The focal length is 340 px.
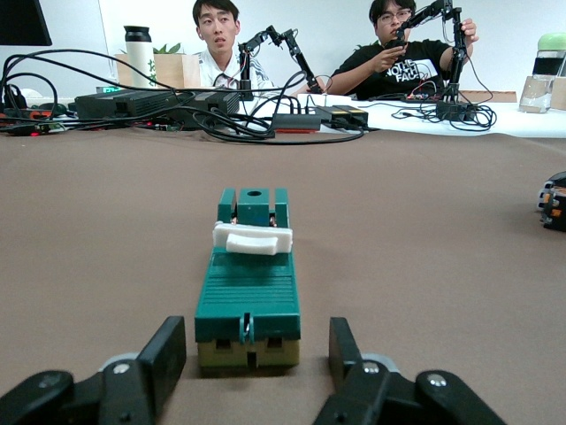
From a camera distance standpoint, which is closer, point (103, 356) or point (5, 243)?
point (103, 356)

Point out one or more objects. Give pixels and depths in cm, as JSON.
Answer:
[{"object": "smooth white lever", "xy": [254, 238], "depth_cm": 16.5}]

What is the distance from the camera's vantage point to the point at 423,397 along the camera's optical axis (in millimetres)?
101

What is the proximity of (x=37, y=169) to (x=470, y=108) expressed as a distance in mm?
909

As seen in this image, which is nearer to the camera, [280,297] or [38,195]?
[280,297]

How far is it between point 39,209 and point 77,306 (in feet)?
0.566

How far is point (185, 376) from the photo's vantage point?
146mm

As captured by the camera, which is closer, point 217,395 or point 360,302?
point 217,395

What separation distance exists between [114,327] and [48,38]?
796mm

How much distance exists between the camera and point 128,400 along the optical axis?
8.9 cm

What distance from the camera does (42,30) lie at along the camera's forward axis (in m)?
0.696

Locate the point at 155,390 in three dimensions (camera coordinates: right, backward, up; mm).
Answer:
(-46, -119, -61)

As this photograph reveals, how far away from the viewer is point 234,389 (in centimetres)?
14.1

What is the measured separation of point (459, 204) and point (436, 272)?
0.456 feet

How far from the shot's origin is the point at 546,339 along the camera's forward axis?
0.550 ft

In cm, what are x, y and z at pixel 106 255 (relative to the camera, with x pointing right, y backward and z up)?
(-12.5, -23.7, -2.7)

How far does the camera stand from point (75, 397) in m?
0.103

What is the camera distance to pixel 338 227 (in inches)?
11.08
